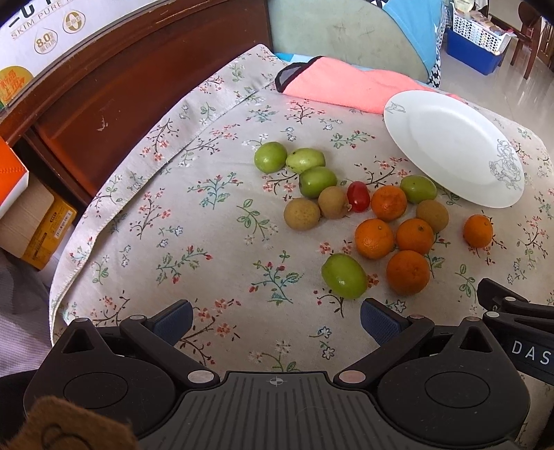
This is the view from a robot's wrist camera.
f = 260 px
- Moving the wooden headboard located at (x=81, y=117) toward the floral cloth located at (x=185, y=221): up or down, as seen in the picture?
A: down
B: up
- A: down
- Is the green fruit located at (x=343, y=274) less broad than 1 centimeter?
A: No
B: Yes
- A: No
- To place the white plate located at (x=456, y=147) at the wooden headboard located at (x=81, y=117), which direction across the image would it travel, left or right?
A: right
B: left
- B: left
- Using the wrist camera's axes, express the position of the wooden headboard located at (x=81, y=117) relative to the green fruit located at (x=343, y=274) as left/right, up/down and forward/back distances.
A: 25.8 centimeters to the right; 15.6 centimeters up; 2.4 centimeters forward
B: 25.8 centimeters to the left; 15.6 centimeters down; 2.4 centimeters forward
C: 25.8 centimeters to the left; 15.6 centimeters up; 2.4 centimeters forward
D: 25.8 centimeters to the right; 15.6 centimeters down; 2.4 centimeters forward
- C: 25.8 centimeters to the left; 15.6 centimeters up; 2.4 centimeters forward
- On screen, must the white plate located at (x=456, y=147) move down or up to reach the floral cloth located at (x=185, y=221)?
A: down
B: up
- A: down
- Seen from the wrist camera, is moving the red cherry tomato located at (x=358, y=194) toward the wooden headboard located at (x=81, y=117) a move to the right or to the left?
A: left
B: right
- A: left
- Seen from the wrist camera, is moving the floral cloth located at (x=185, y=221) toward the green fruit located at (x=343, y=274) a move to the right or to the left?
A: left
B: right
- B: right
